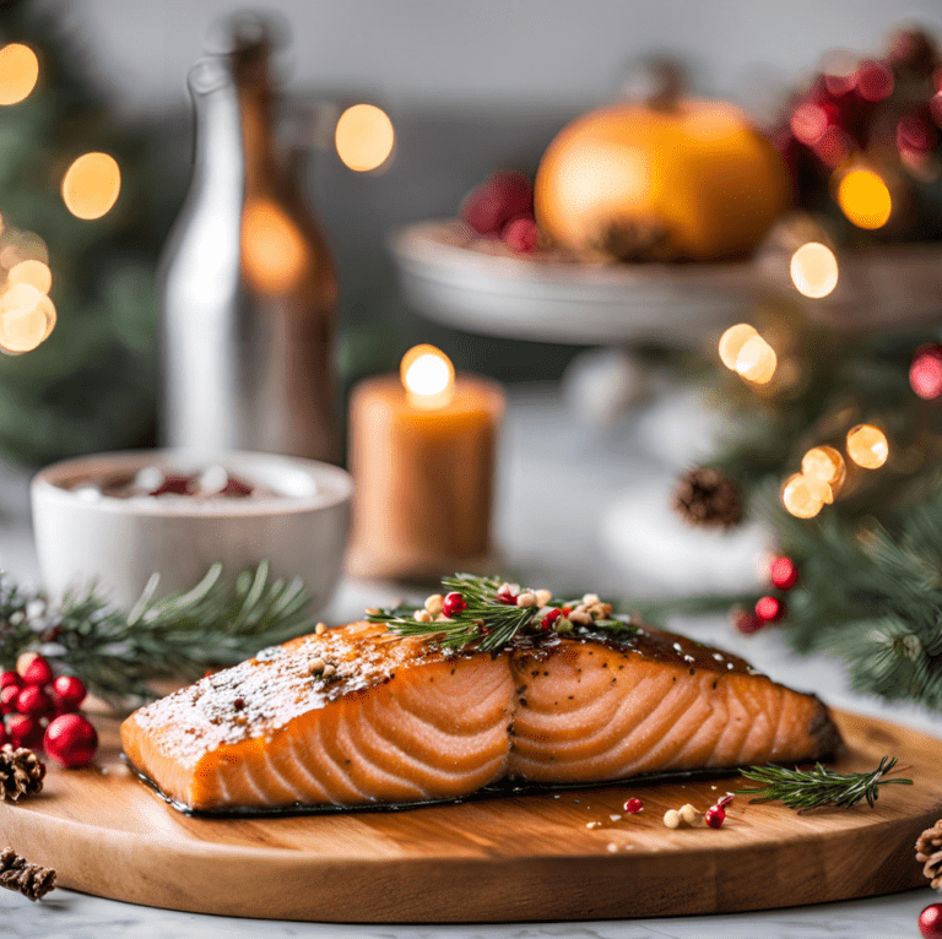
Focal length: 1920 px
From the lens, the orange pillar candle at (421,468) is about 0.84 meters away.
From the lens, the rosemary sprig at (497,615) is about 0.59 meters away.
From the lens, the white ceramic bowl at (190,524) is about 0.68 meters away.
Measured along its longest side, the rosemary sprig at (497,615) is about 0.08 meters.
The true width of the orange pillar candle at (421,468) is 0.06 meters.
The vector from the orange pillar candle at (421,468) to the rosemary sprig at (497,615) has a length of 0.25 meters.
